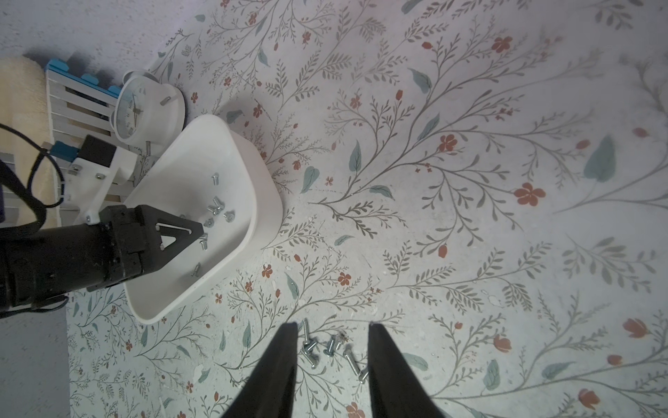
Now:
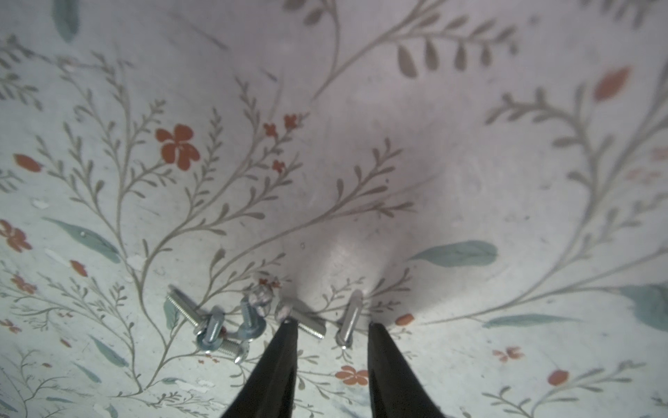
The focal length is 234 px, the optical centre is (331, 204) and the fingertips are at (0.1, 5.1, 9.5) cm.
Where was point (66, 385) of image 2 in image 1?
[201, 343]
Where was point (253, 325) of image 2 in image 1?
[330, 352]
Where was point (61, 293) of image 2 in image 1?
[259, 297]
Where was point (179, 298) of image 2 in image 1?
[305, 325]
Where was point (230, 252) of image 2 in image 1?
[338, 317]
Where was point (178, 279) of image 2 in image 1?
[310, 317]
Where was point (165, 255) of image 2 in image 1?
[314, 306]
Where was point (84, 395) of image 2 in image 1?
[202, 354]
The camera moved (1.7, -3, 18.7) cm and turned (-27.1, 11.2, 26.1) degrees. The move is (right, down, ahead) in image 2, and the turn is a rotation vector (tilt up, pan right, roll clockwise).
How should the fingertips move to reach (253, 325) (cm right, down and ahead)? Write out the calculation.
Match in image 1: (330, 352)
Lens distortion: small, but non-square pixels can throw off triangulation
Depth by eye ≈ 10.0 cm
Right of the camera ≈ -3.3 cm
Down from the camera ≈ 4.8 cm
From the fingertips = (right, down, depth) − fingertips = (-3.3, 4.8, 10.0) − (0.1, 5.1, 9.5) = (-3.4, -0.3, 0.5) cm
Would the fingertips close on that exact spot? maybe
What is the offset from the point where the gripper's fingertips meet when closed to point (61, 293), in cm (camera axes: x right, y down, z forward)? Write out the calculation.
Match in image 1: (259, 297)
Lens distortion: small
With the camera's turn undone = (259, 297) rotated by (27.1, -11.2, -26.1) degrees = (240, 218)
Shift in x = 240 − 61 = 179 px
Pixels from centre = 240 − 331 = -91 px
Depth = (focal length × move right − pixels from centre × move ahead) / shift = (234 × 1.7 − (-91) × 18.7) / 179 = (397.8 − (-1701.7)) / 179 = 2099.5 / 179 = 11.7 cm
Right of the camera ≈ -13.6 cm
Down from the camera ≈ 4.2 cm
From the fingertips = (right, down, depth) − fingertips = (-13.6, 4.2, 11.7) − (0.1, 5.1, 9.5) = (-13.7, -0.9, 2.2) cm
Would the fingertips close on that exact spot? no
